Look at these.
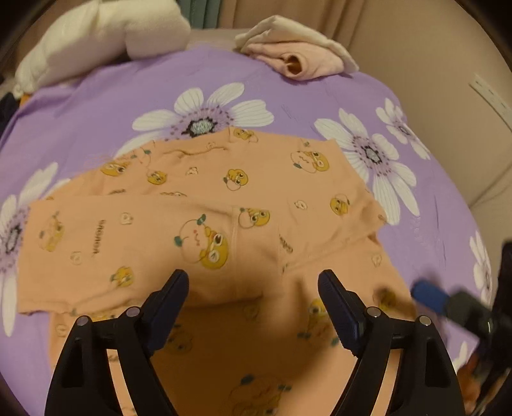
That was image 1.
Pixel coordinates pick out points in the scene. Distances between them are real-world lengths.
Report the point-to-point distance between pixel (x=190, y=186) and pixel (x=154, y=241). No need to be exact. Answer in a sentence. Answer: The distance is about 0.07 m.
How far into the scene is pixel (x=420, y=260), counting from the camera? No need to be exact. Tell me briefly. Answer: Roughly 0.19 m from the viewpoint.
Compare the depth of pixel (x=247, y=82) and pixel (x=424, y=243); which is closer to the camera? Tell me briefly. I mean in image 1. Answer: Pixel (x=424, y=243).
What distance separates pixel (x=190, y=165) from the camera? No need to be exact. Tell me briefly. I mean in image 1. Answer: Maybe 0.20 m.
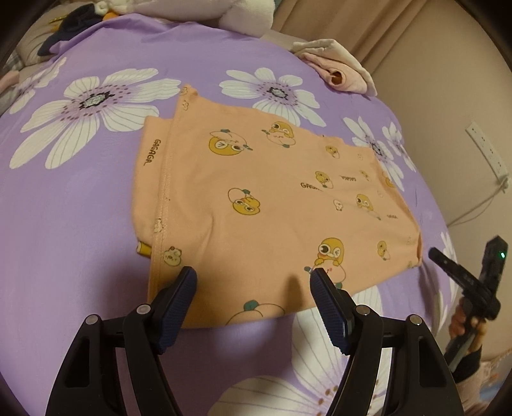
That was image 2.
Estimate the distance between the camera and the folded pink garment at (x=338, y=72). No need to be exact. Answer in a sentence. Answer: It's 0.41 m away.
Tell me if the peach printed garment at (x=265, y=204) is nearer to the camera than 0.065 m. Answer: no
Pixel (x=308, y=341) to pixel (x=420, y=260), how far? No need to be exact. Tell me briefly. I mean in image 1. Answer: About 0.20 m apart.
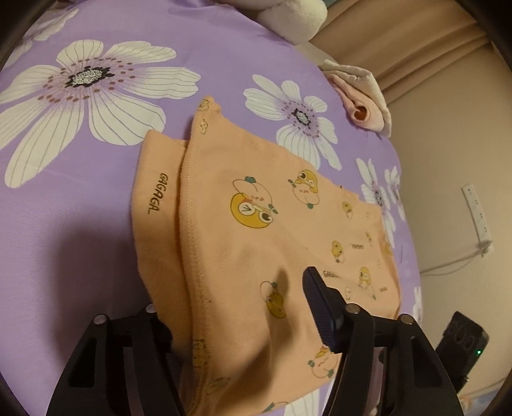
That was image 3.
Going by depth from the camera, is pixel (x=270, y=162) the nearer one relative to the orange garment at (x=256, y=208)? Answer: no
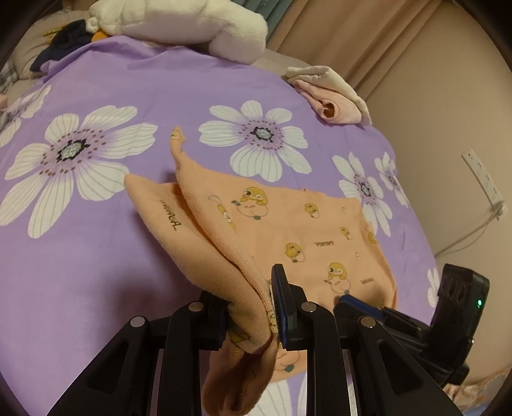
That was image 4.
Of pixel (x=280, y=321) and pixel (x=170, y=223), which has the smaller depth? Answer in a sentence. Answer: The nearer one is pixel (x=280, y=321).
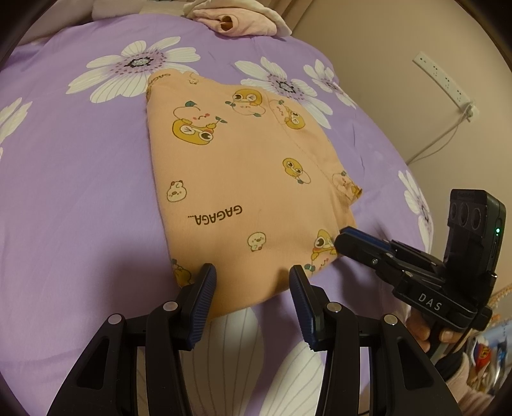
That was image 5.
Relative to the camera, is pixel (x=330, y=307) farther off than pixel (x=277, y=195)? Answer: no
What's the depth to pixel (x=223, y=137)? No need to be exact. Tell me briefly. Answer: Close to 0.15 m.
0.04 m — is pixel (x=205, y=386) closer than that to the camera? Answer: no
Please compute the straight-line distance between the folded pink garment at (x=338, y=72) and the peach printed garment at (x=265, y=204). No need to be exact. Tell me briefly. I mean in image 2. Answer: Looks like 0.54 m.
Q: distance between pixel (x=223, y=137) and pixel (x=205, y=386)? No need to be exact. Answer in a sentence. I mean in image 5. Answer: The distance is about 0.18 m.
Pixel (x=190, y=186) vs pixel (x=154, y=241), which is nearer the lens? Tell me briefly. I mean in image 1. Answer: Should be pixel (x=154, y=241).
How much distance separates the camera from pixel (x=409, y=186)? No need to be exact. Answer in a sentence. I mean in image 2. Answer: Its depth is about 0.42 m.
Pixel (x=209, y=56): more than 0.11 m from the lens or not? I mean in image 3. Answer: yes
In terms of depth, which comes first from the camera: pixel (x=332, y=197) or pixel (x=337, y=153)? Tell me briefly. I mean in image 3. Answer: Pixel (x=332, y=197), it seems.
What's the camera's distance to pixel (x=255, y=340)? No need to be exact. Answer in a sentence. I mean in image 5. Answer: The camera is 0.11 m from pixel (x=255, y=340).
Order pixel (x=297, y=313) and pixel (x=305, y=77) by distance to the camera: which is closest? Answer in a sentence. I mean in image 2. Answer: Pixel (x=297, y=313) is nearer.
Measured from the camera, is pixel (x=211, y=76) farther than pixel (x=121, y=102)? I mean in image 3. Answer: yes
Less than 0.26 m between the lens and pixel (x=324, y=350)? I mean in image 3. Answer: yes
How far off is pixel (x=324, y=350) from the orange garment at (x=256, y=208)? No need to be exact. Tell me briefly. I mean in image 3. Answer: ~0.13 m
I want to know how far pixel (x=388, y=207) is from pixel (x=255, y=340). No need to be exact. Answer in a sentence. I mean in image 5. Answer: It comes to 0.29 m.
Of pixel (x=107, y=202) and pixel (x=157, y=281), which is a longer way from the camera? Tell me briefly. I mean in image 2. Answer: pixel (x=107, y=202)
